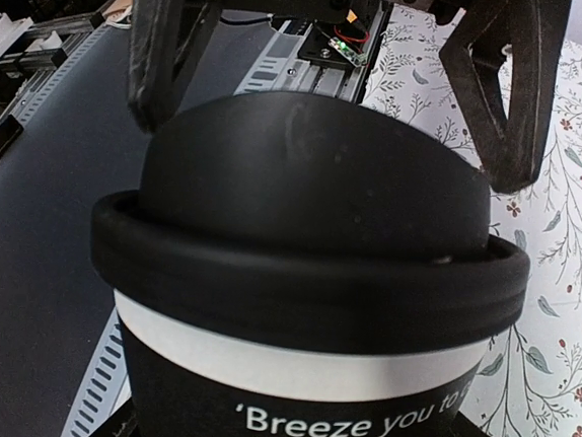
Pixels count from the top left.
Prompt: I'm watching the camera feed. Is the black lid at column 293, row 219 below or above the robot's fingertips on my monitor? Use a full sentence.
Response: In the shot, the black lid at column 293, row 219 is above the robot's fingertips.

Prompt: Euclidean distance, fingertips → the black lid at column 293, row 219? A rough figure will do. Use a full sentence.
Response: The gap between the jaw tips and the black lid at column 293, row 219 is about 7 cm.

